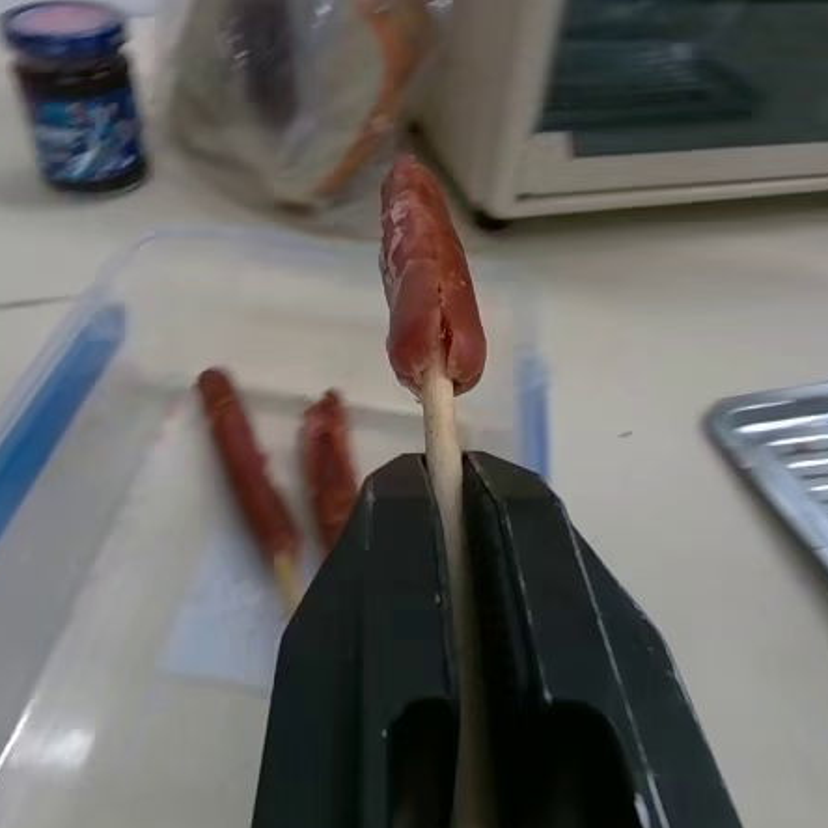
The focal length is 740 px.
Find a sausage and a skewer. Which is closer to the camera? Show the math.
Sausage: at (429, 276), depth ≈ 12.7 cm
Skewer: at (444, 469), depth ≈ 9.2 cm
Comparison: 9.2 < 12.7
Answer: skewer
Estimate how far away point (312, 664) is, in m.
0.063
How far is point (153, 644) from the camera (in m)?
0.200
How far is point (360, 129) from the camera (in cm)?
34.4
